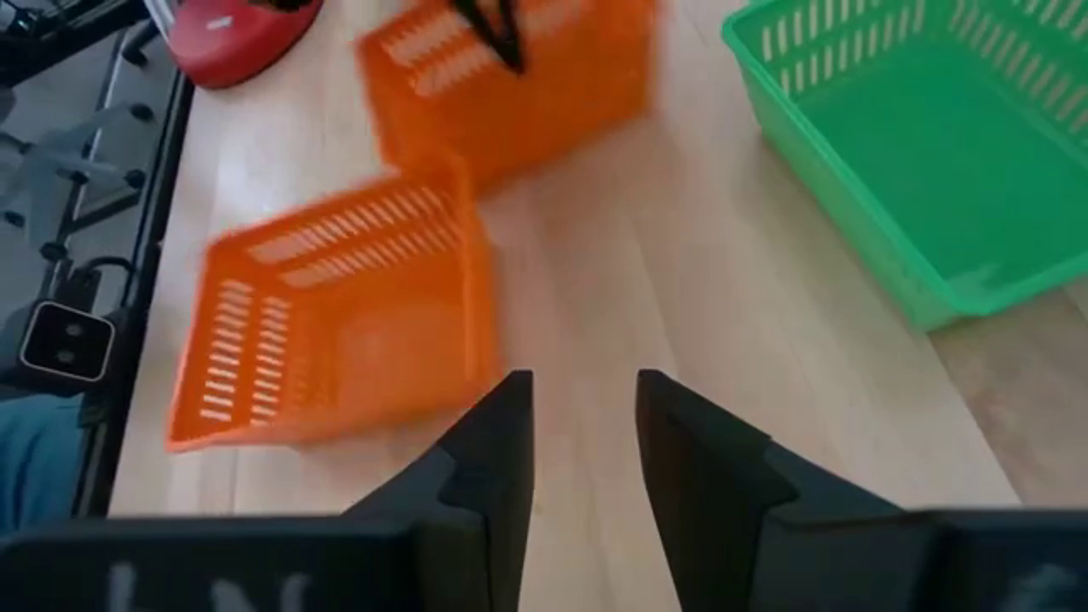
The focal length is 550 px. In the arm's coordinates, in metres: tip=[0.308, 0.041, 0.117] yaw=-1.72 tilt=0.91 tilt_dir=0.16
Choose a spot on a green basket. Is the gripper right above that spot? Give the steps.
Green basket: at (920, 94)
Going straight down, the gripper lands at: (687, 497)
Gap right in the image ~ 0.120 m
Gap up in the image ~ 0.162 m
Image right, in the arm's axes = (cos(yaw), sin(yaw)) = (cos(-1.72), sin(-1.72)) = (-0.149, -0.989)
Image up, in the arm's axes = (-sin(yaw), cos(yaw)) = (0.989, -0.149)
Move = gap right * image right + gap up * image up = 0.120 * (-0.149, -0.989) + 0.162 * (0.989, -0.149) = (0.142, -0.143) m
New position = tip + move = (0.308, 0.041) + (0.142, -0.143) = (0.450, -0.102) m
Distance to move = sqrt(0.142**2 + (-0.143)**2) = 0.202 m
Lined up (within 0.02 m)? 0.202 >= 0.02, so no
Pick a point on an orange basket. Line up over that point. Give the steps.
Orange basket: at (451, 102)
Going straight down, the gripper lands at: (687, 497)
Gap right in the image ~ -0.082 m
Gap up in the image ~ 0.176 m
Image right, in the arm's axes = (cos(yaw), sin(yaw)) = (cos(-1.72), sin(-1.72)) = (-0.149, -0.989)
Image up, in the arm's axes = (-sin(yaw), cos(yaw)) = (0.989, -0.149)
Move = gap right * image right + gap up * image up = -0.082 * (-0.149, -0.989) + 0.176 * (0.989, -0.149) = (0.186, 0.055) m
New position = tip + move = (0.308, 0.041) + (0.186, 0.055) = (0.494, 0.096) m
Distance to move = sqrt(0.186**2 + 0.055**2) = 0.194 m
Already lined up (within 0.02 m)? 0.194 >= 0.02, so no
